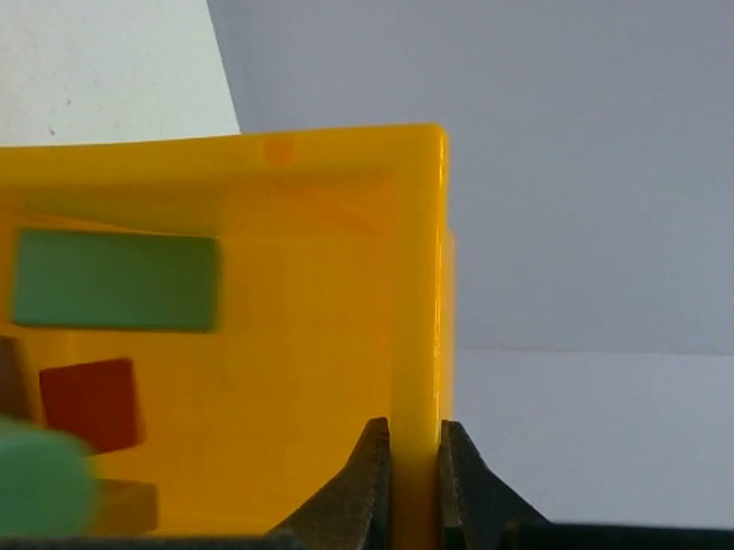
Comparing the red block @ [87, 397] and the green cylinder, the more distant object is the red block.
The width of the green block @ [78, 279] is 1 inch.
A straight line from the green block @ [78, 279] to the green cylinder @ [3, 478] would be 3 inches long.
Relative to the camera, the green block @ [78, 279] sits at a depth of 7 inches.
